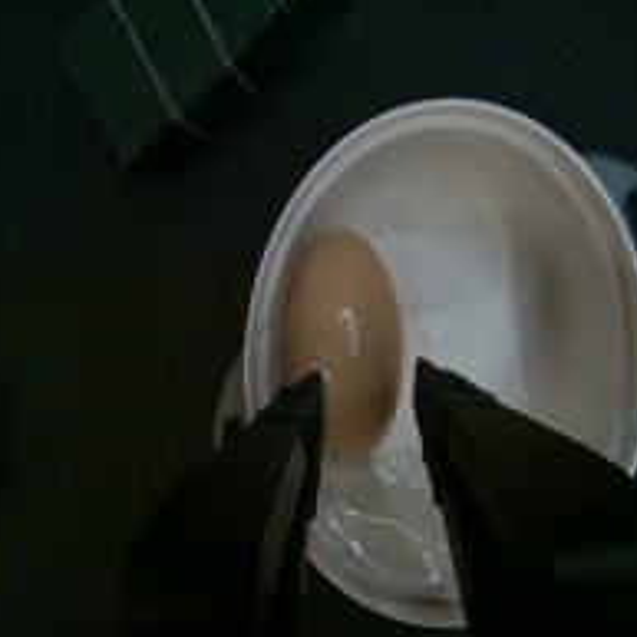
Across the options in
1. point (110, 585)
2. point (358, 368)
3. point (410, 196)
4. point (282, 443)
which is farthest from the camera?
point (110, 585)

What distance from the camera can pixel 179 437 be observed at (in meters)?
0.216

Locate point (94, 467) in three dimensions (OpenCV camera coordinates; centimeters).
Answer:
(-9.4, 4.7, 22.1)

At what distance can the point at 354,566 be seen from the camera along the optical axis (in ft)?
0.526

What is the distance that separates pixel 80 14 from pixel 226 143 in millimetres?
69

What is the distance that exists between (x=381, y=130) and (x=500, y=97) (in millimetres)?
75

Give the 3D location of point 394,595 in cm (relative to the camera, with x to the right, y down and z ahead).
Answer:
(2.3, 6.4, 15.7)

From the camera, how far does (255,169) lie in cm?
20.4

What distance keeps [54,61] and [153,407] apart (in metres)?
0.111

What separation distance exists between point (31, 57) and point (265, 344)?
0.472ft

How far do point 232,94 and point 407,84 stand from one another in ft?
0.214

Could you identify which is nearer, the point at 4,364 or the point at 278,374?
the point at 278,374

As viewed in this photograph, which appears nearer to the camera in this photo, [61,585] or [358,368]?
[358,368]

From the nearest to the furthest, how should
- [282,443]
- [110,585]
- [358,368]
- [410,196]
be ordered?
[282,443] < [358,368] < [410,196] < [110,585]

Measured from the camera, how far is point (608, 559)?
6.9 centimetres

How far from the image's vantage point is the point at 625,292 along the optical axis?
0.140 metres

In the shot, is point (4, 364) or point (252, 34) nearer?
point (252, 34)

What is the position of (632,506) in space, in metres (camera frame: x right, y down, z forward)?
(0.046, 0.021, 0.073)

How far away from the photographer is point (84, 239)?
0.703 feet

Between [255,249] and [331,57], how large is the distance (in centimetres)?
6.2

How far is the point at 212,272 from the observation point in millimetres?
209

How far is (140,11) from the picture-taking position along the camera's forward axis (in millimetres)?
165

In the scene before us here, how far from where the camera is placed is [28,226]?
21.6 cm
